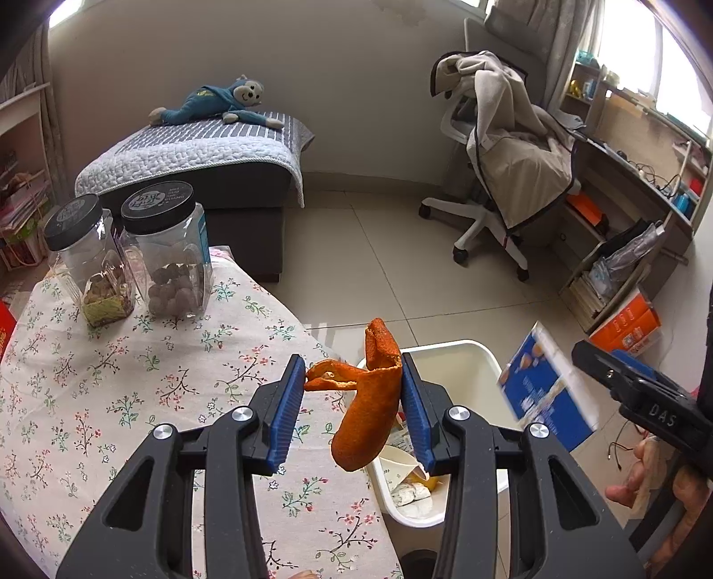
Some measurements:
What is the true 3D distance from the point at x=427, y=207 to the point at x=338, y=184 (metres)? approx 0.421 m
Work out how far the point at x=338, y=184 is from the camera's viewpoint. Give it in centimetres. Roughly 119.8 cm from the viewpoint.
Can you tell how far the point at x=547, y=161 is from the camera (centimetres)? Roughly 61.5 cm.
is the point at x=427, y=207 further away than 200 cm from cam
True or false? false
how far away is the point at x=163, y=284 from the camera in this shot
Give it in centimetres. Roughly 27.8 cm.
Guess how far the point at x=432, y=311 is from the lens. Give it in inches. I'd estimate 31.4 in.
